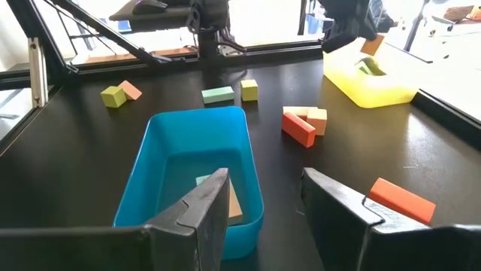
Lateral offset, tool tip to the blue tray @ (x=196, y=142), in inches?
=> 3.3 in to the left
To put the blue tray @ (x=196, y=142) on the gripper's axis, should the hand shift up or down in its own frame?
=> down
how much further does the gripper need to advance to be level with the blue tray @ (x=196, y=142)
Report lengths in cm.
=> 24.0 cm
